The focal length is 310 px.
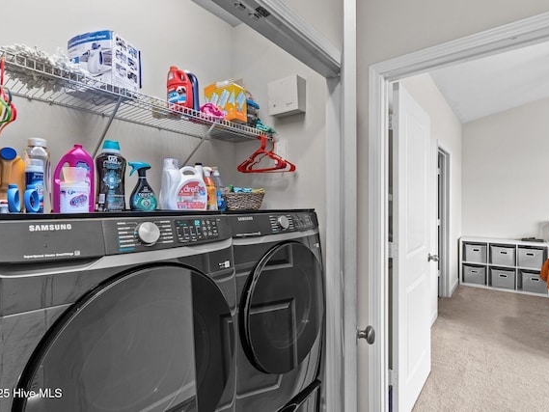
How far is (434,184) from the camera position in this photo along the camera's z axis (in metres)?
3.27

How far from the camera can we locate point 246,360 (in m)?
1.01

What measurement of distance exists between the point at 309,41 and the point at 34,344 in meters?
0.94

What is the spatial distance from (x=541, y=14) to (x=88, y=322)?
1787 mm

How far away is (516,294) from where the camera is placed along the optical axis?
454 centimetres

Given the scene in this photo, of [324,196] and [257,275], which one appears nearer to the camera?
[257,275]

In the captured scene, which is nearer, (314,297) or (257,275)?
(257,275)

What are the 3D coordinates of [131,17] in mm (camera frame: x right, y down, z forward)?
(-638, -842, 1416)

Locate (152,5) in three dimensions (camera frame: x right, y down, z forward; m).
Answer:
(-0.57, -0.95, 1.49)

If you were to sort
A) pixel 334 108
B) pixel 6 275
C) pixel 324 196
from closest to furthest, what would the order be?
pixel 6 275, pixel 334 108, pixel 324 196

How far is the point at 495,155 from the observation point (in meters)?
5.21

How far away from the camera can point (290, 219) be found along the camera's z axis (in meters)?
1.27

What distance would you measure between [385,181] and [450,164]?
11.9 feet

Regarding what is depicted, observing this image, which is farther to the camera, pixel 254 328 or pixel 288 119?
pixel 288 119

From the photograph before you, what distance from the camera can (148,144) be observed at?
4.86 feet

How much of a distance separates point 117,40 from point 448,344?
138 inches

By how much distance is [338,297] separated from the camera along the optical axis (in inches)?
39.9

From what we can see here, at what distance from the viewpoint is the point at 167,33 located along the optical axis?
5.13ft

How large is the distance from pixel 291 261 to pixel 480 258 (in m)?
5.02

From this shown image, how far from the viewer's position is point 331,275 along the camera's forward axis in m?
1.37

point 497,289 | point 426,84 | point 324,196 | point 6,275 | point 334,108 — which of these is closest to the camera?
point 6,275

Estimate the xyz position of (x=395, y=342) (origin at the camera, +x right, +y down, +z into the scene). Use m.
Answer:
(0.69, 0.78, 1.77)

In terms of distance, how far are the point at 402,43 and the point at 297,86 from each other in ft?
1.81
